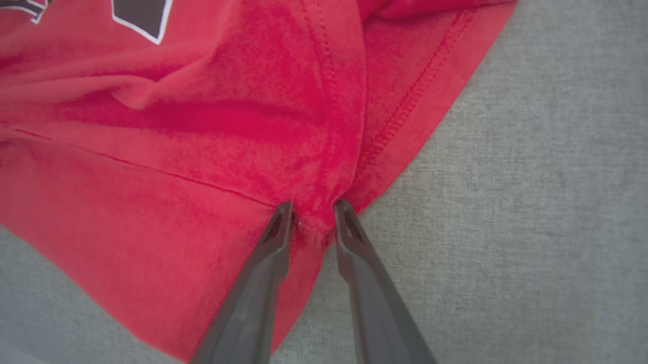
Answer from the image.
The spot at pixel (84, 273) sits 0.12 metres from the camera.
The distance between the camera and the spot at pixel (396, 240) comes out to 0.10 metres.
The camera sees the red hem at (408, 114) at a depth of 0.10 metres.
